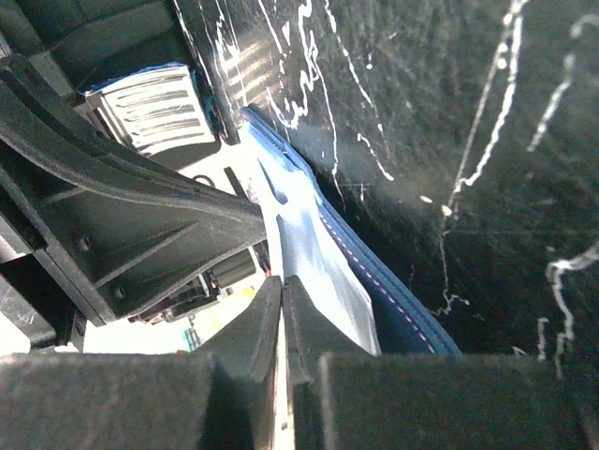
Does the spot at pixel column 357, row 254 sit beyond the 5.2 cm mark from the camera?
yes
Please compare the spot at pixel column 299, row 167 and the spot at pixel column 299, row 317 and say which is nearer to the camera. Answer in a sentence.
Between the spot at pixel column 299, row 167 and the spot at pixel column 299, row 317, the one more in the foreground is the spot at pixel column 299, row 317.
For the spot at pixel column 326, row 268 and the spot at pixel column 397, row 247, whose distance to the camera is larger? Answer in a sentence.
Comparing the spot at pixel column 326, row 268 with the spot at pixel column 397, row 247, the object at greater depth is the spot at pixel column 326, row 268.
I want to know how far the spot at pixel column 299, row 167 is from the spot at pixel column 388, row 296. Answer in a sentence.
Going straight from the spot at pixel column 299, row 167 to the spot at pixel column 388, row 296 covers 5.8 cm.
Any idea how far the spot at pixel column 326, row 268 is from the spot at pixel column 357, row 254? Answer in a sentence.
The distance of the spot at pixel column 326, row 268 from the spot at pixel column 357, row 254 is about 2.0 cm.
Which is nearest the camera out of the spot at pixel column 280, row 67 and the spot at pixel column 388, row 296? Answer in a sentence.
Of the spot at pixel column 280, row 67 and the spot at pixel column 388, row 296, nearest the camera position is the spot at pixel column 388, row 296.
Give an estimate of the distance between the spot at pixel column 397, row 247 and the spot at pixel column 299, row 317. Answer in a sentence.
The segment joining the spot at pixel column 397, row 247 and the spot at pixel column 299, row 317 has a length of 2.9 cm.
